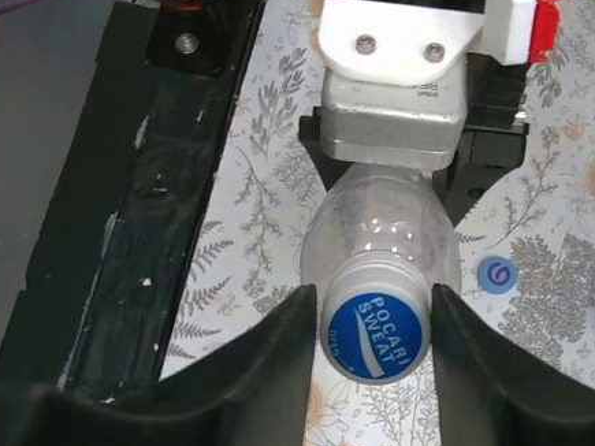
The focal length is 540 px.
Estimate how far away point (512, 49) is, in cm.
14.2
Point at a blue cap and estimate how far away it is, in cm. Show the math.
Location: (497, 271)
Edge pixels: (478, 275), (517, 275)
Apparent size = 517 - 478 = 39 px
Actual size ≈ 3.3 cm
Distance from the camera = focal length × actual size / apparent size = 540 × 3.3 / 39 = 45.7 cm
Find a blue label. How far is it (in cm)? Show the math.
Location: (375, 333)
Edge pixels: (343, 303), (408, 368)
Apparent size = √((408 - 343)² + (368 - 303)²) = 92 px
Actual size ≈ 2.4 cm
Distance from the camera = focal length × actual size / apparent size = 540 × 2.4 / 92 = 14.1 cm
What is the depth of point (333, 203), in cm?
19.3
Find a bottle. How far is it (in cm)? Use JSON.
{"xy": [382, 242], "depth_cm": 16.7}
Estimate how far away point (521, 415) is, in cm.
6.2
